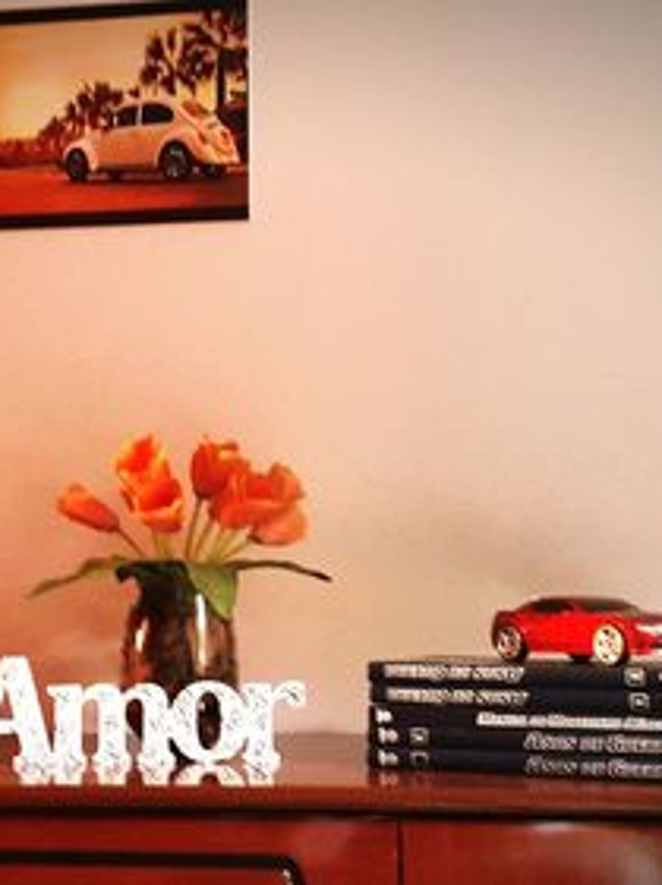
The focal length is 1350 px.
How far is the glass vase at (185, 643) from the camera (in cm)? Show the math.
Edge pixels: (133, 565), (209, 744)
True size: about 21.9 cm
Apparent size = sqrt((209 - 133)^2 + (744 - 565)^2) = 194 px
Depth = focal length * true size / apparent size = 1350 * 21.9 / 194 = 152.4 cm
